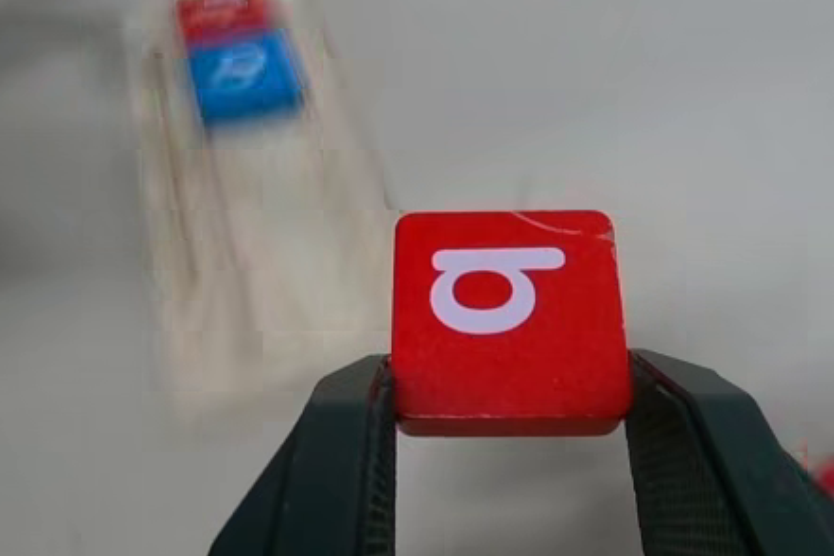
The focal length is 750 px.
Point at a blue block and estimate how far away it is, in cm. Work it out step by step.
Location: (244, 78)
Opposite edges: (193, 88), (295, 68)
Span in pixels = √((295 − 193)² + (88 − 68)²) = 104 px
Real span ≈ 3.2 cm
Depth = focal length × real span / span in pixels = 750 × 3.2 / 104 = 23.1 cm
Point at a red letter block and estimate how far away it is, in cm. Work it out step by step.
Location: (509, 320)
Opposite edges: (394, 324), (623, 324)
Span in pixels = 623 − 394 = 229 px
Real span ≈ 3.0 cm
Depth = focal length × real span / span in pixels = 750 × 3.0 / 229 = 9.8 cm
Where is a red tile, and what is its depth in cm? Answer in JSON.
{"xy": [231, 8], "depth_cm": 25.4}
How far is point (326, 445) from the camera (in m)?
0.07
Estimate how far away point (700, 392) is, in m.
0.08
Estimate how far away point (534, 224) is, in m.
0.11
